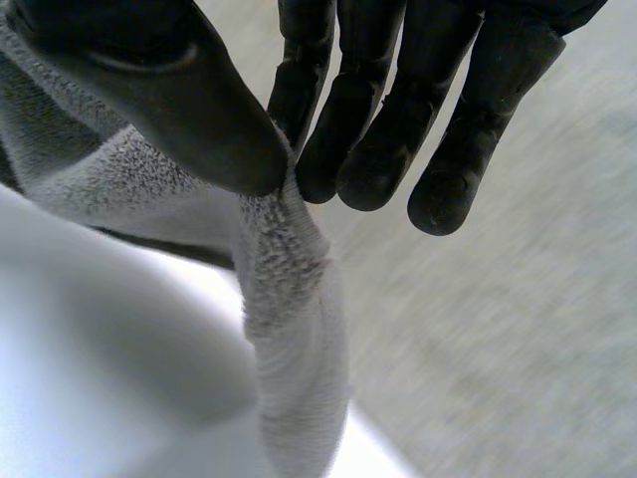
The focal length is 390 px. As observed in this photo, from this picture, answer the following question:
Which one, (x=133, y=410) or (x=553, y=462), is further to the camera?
(x=553, y=462)

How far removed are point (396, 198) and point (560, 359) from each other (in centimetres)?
31.9

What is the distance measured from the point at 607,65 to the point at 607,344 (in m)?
0.381

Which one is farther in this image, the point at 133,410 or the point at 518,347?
the point at 518,347

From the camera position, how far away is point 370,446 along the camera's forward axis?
564 millimetres

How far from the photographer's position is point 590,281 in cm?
52.2

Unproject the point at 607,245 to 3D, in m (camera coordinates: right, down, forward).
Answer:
(0.391, 0.013, 0.519)

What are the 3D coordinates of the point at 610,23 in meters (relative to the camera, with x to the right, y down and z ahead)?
(0.412, -0.296, 0.543)

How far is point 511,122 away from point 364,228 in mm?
266

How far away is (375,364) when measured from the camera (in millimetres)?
610

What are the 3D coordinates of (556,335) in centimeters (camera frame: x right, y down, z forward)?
(33.0, 13.6, 53.0)

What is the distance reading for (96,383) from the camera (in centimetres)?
32.5

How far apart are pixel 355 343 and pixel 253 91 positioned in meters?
0.487

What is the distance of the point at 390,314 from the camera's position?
1.997 ft

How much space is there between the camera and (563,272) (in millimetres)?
534

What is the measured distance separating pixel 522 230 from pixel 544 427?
270 millimetres

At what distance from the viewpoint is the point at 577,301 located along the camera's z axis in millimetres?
525

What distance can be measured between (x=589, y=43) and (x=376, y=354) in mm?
545

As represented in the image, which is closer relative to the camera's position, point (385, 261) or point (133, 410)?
point (133, 410)

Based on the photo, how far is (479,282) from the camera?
56.9 cm

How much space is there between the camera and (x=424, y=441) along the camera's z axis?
57.6cm
